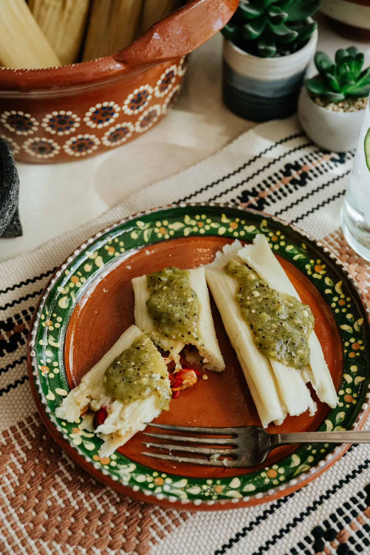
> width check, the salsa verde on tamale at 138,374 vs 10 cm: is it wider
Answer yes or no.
No.
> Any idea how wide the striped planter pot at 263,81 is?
8.3 cm.
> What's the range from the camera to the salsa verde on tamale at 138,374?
55.6 cm.
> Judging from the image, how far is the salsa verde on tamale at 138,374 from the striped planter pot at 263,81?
31.7 cm.
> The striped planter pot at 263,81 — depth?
72.8 cm.
